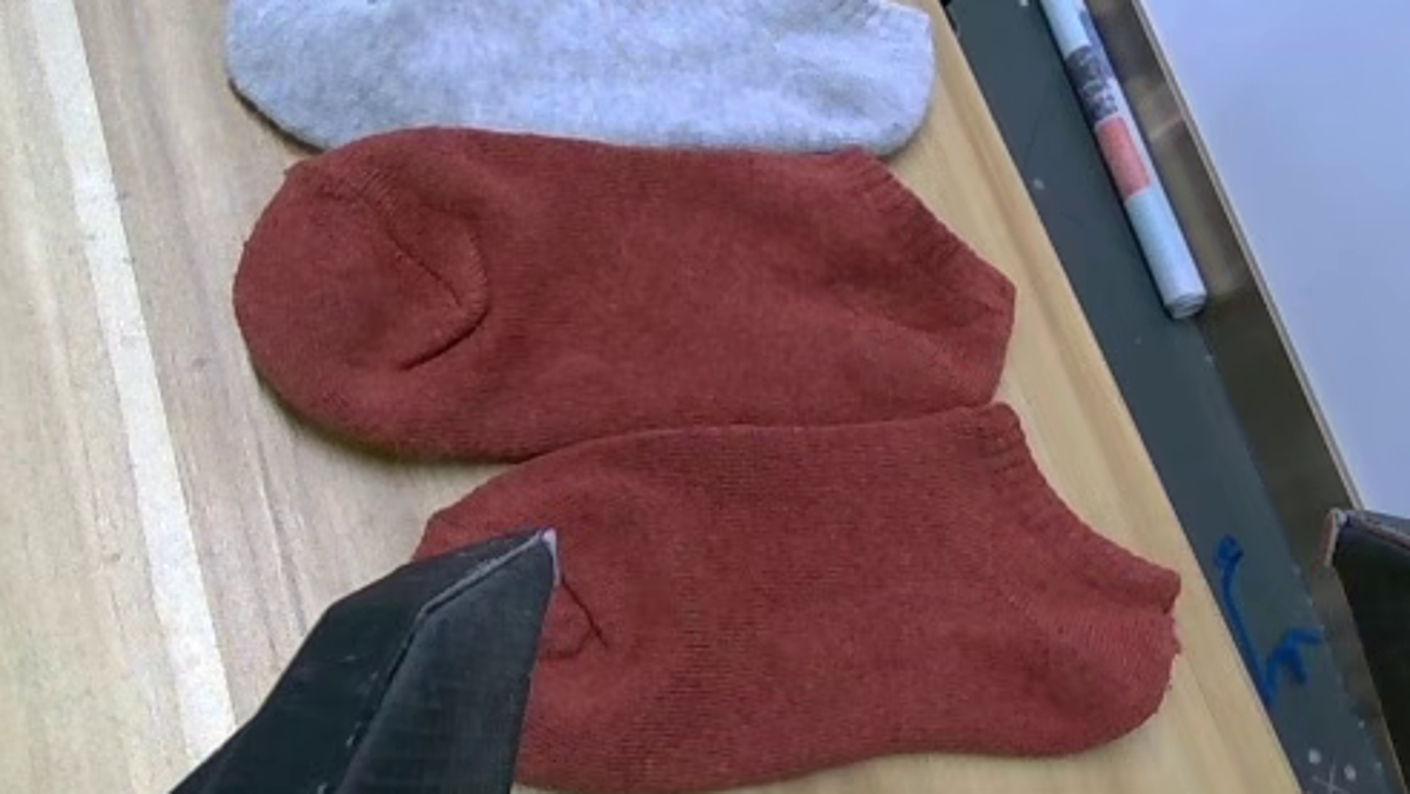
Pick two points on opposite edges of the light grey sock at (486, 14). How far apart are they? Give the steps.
Real size ≈ 20.5 cm
Opposite edges: (230, 12), (927, 20)
Apparent size = √((927 - 230)² + (20 - 12)²) = 697 px
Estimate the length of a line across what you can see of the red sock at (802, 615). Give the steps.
Real size ≈ 8.4 cm
Opposite edges: (783, 428), (819, 767)
Apparent size = √((819 - 783)² + (767 - 428)²) = 341 px
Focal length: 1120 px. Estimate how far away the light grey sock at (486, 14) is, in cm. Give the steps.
Depth = focal length × real size / apparent size = 1120 × 20.5 / 697 = 32.9 cm
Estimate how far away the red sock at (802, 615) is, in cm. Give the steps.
Depth = focal length × real size / apparent size = 1120 × 8.4 / 341 = 27.6 cm
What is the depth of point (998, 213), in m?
0.35
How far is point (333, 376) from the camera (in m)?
0.25
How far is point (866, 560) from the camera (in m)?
0.28
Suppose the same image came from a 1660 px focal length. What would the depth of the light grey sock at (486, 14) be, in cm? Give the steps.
Depth = focal length × real size / apparent size = 1660 × 20.5 / 697 = 48.8 cm
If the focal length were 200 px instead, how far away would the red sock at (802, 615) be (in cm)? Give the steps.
Depth = focal length × real size / apparent size = 200 × 8.4 / 341 = 4.9 cm
